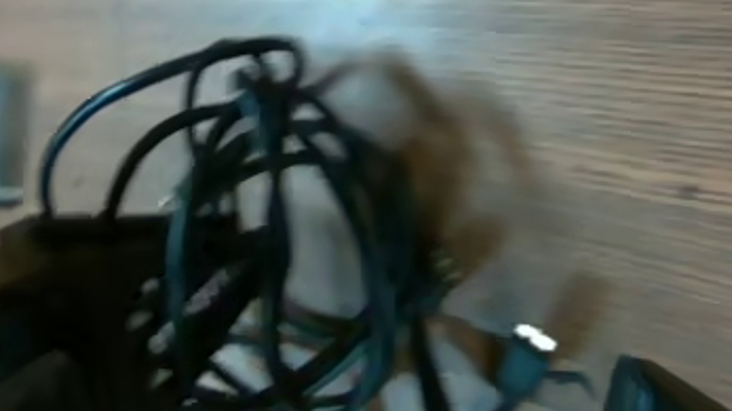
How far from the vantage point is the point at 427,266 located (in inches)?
10.59

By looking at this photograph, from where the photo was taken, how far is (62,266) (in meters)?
0.199

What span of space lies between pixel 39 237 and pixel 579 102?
18.5 centimetres

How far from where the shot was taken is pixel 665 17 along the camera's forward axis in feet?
0.705

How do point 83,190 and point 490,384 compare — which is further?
point 83,190

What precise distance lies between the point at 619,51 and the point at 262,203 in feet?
0.547

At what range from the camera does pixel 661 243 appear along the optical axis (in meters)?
0.227

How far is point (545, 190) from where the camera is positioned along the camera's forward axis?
0.245m

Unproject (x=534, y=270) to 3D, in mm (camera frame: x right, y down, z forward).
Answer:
(61, 23, 252)

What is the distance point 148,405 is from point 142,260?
4.4 centimetres

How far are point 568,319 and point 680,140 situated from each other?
0.241 feet

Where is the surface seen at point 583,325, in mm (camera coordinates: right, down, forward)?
(76, 42, 246)

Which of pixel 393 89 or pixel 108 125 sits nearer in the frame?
pixel 393 89

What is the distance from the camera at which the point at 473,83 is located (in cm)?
25.3

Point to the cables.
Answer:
(287, 247)

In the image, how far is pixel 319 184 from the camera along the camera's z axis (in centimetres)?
29.6

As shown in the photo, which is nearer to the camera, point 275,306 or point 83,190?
point 275,306

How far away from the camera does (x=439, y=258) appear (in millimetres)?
269
